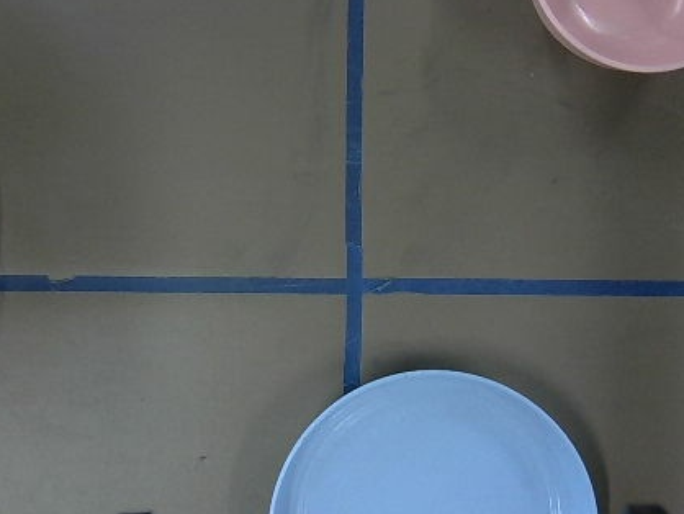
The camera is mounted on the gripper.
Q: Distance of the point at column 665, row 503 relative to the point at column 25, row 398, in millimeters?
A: around 411 mm
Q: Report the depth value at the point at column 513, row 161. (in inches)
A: around 18.7 in
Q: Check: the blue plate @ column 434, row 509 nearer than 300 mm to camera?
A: no
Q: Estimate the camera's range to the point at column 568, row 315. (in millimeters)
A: around 482 mm
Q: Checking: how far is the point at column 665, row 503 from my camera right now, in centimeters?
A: around 48.9 cm
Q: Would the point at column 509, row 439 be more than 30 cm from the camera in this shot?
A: yes
